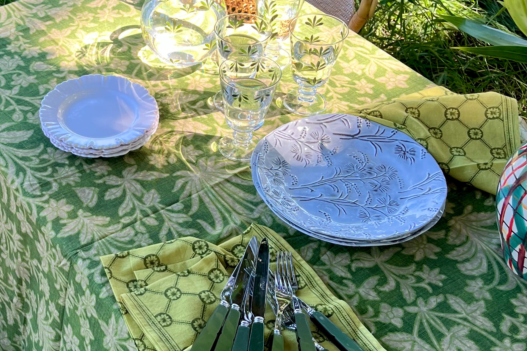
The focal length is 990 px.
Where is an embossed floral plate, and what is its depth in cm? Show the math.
Position in the image: (349, 180)
Edge pixels: (251, 158), (444, 200)
Size in pixels = √((444 - 251)² + (200 - 158)²) = 198 px
Actual size ≈ 27.2 cm
Distance = focal length · actual size / size in pixels = 990 · 27.2 / 198 = 136.0 cm
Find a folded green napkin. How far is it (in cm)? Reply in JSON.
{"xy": [183, 312], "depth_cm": 121.0}
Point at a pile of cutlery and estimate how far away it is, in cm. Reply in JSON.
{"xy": [248, 334], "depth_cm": 118.5}
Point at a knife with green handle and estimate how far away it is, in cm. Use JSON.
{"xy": [257, 326], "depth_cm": 118.7}
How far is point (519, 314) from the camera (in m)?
1.236
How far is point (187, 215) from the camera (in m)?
1.363
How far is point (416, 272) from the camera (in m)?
1.284
